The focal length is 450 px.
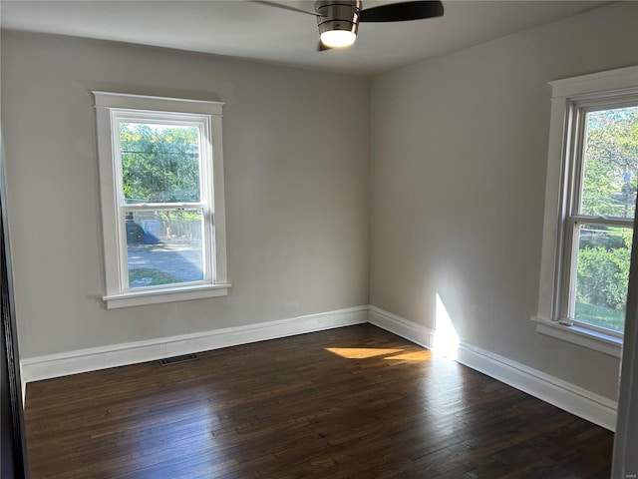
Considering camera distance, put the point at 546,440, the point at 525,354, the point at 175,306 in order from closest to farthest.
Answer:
the point at 546,440 < the point at 525,354 < the point at 175,306

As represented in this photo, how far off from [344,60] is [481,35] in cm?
117

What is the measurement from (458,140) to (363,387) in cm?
208

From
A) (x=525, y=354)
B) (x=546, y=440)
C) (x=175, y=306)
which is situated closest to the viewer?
(x=546, y=440)

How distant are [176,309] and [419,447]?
232 cm

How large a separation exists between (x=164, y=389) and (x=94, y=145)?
1.91 meters

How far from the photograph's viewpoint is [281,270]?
4.37 metres

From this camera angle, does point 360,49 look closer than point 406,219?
Yes

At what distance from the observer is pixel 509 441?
2.65m

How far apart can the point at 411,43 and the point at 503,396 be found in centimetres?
265

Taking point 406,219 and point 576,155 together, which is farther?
point 406,219

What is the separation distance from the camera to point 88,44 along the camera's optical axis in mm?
3379

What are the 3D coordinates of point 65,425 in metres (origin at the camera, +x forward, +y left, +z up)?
(2.83, 1.58, -1.16)

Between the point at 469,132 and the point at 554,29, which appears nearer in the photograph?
the point at 554,29

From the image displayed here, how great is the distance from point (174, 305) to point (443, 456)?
8.11ft

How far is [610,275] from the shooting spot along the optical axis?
2.80 meters

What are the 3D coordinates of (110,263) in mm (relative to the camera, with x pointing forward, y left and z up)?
(3611, 1658, -194)

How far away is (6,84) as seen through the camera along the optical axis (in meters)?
3.15

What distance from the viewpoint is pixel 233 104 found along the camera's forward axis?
3.97m

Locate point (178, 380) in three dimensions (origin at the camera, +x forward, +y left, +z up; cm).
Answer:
(346, 107, -107)

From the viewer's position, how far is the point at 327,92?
4.38m

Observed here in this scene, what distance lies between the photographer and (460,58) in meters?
3.61

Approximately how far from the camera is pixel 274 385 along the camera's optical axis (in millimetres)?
3389
